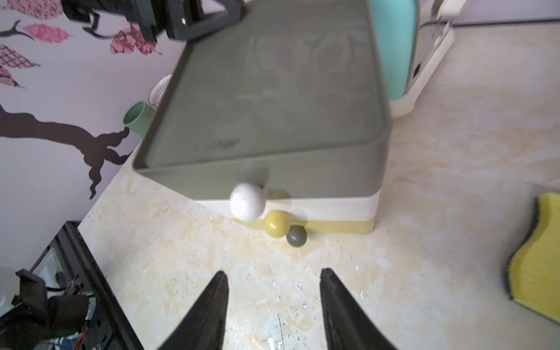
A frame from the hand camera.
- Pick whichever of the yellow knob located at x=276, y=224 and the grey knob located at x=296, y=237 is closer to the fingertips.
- The yellow knob
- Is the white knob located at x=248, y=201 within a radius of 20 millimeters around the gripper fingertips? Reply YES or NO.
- NO
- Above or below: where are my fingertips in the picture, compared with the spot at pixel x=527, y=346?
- Above
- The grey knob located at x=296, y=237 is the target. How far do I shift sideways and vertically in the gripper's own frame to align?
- Right: 28 millimeters and down: 104 millimeters
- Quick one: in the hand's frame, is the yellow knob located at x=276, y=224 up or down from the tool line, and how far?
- Down: 51 millimeters
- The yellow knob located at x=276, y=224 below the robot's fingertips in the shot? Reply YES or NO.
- NO
